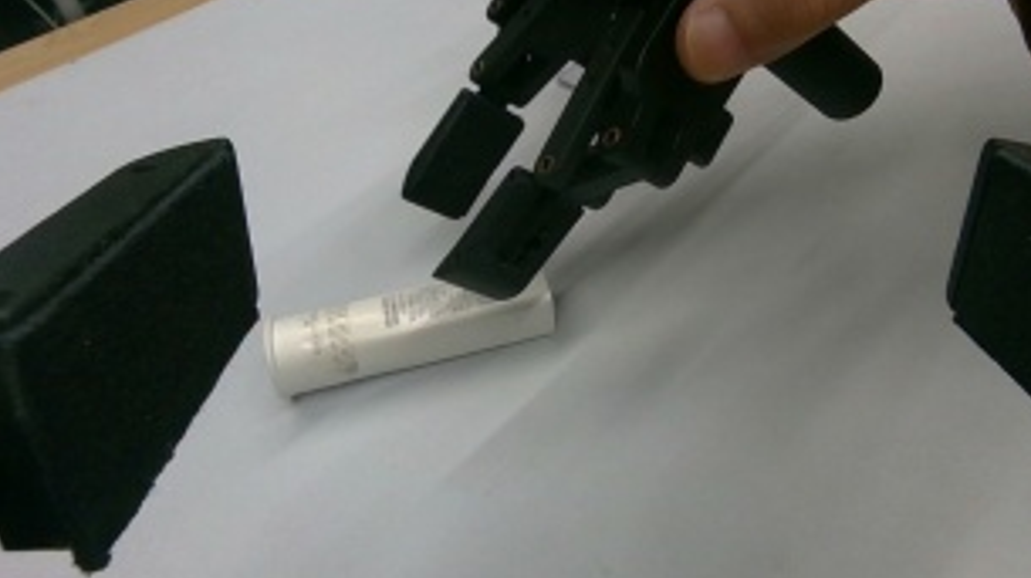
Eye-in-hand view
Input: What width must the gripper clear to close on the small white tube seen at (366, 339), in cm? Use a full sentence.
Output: The true width of the small white tube seen at (366, 339) is 2.3 cm.
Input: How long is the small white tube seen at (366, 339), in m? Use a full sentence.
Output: Along its longest axis, the small white tube seen at (366, 339) measures 0.088 m.
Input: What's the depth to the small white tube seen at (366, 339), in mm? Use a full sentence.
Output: The estimated depth of the small white tube seen at (366, 339) from the camera is 224 mm.
